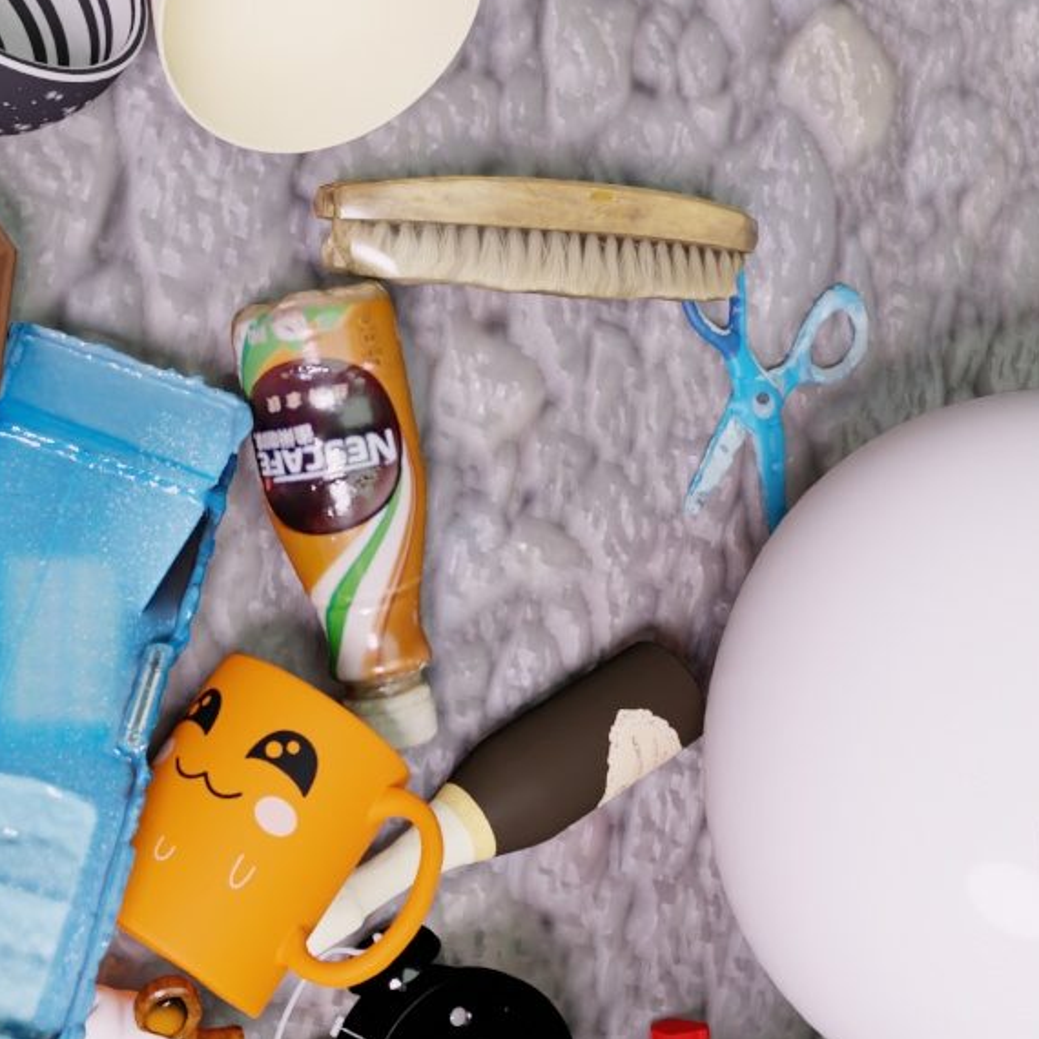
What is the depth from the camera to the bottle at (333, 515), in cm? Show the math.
Opposite edges: (309, 290), (401, 750)
True size parallel to the image plane ≈ 16.9 cm
Size in pixels = √((401 − 309)² + (750 − 290)²) = 469 px
Focal length ≈ 1670 px
Depth = focal length × true size ÷ size in pixels = 1670 × 16.9 ÷ 469 = 60.2 cm
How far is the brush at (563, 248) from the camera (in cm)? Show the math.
Opposite edges: (313, 211), (755, 248)
True size parallel to the image plane ≈ 17.0 cm
Size in pixels = √((755 − 313)² + (248 − 211)²) = 444 px
Depth = focal length × true size ÷ size in pixels = 1670 × 17.0 ÷ 444 = 63.9 cm
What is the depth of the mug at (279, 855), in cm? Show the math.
Opposite edges: (153, 757), (412, 938)
True size parallel to the image plane ≈ 10.6 cm
Size in pixels = √((412 − 153)² + (938 − 757)²) = 316 px
Depth = focal length × true size ÷ size in pixels = 1670 × 10.6 ÷ 316 = 56.0 cm
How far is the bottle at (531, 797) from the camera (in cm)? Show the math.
Opposite edges: (308, 938), (697, 682)
True size parallel to the image plane ≈ 17.5 cm
Size in pixels = √((697 − 308)² + (938 − 682)²) = 466 px
Depth = focal length × true size ÷ size in pixels = 1670 × 17.5 ÷ 466 = 62.7 cm
